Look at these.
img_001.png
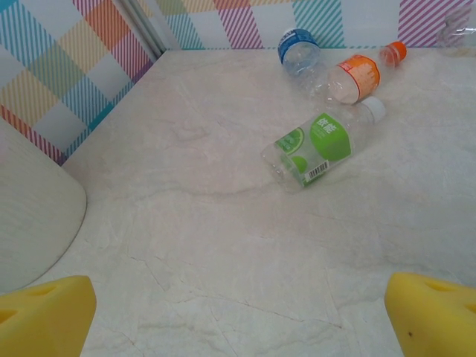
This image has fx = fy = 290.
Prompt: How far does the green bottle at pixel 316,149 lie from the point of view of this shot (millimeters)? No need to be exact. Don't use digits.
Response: Three hundred forty-one millimetres.

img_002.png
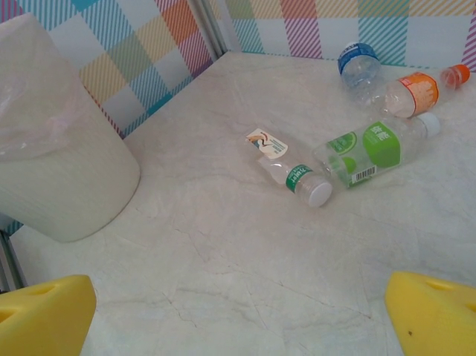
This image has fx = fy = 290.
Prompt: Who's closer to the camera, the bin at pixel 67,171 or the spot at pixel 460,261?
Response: The spot at pixel 460,261.

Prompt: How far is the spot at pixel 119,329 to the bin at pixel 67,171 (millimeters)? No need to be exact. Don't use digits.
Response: Two hundred thirty-five millimetres.

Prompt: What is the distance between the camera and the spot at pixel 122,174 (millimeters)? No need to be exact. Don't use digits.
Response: Five hundred twenty-two millimetres.

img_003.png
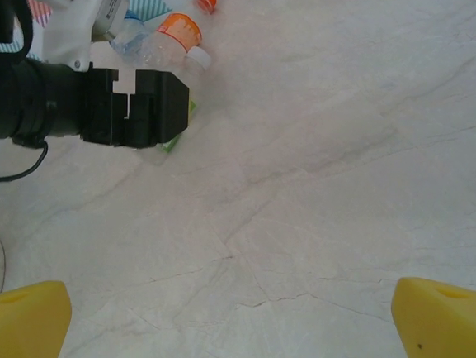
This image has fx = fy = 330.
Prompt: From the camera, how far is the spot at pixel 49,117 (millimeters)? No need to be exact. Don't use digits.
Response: Two hundred twenty-five millimetres.

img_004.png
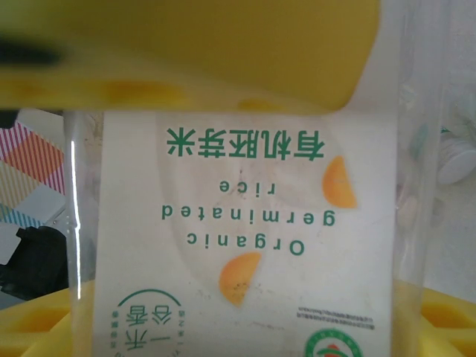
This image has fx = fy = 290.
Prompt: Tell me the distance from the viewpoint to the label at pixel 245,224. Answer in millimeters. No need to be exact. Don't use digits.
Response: Fifty-eight millimetres.

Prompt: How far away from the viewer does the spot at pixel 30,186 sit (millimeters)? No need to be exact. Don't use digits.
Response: Six hundred forty-seven millimetres.

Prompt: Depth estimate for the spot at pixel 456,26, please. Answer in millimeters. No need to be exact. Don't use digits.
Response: Three hundred seventy-eight millimetres.

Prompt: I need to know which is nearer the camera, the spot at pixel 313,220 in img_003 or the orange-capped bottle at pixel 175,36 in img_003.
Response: The spot at pixel 313,220 in img_003.

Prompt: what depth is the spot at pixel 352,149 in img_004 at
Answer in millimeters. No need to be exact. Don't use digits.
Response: Fifty-six millimetres.

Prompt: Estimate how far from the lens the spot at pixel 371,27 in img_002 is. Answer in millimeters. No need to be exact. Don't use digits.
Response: Five hundred thirty-three millimetres.

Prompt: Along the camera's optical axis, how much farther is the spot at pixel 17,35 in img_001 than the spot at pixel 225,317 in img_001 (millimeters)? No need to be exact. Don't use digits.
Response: Two hundred fifty-two millimetres.

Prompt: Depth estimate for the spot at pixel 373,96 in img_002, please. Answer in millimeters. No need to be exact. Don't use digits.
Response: Four hundred twenty-four millimetres.

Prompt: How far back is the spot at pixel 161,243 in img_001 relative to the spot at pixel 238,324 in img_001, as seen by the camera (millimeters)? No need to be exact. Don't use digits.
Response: One hundred two millimetres.

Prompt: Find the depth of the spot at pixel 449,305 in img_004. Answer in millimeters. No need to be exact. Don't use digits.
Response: Sixty-six millimetres.

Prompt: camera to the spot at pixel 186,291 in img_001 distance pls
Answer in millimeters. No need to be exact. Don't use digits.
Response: Three hundred fifty-six millimetres.

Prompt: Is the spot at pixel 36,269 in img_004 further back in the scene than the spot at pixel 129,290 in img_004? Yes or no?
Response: Yes.

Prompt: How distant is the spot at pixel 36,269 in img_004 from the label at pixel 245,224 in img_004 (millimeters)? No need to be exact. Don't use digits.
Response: Four hundred twenty-nine millimetres.

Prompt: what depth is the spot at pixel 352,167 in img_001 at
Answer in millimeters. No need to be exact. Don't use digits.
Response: Three hundred seventy millimetres.

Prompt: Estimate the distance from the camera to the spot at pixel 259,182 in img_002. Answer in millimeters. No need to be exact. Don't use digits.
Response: Four hundred sixty-two millimetres.

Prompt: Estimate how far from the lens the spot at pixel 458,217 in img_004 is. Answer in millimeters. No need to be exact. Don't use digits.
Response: Two hundred fifty-seven millimetres.

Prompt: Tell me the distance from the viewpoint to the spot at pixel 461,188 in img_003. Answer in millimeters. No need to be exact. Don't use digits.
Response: Two hundred seventy-one millimetres.

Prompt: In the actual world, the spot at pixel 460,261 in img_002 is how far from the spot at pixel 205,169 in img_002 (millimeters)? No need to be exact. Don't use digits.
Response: Three hundred seventy-nine millimetres.

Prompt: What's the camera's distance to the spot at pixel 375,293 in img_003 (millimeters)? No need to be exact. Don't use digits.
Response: Two hundred sixty-seven millimetres.

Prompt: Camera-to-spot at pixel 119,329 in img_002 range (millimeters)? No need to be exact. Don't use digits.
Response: Three hundred seventy-nine millimetres.

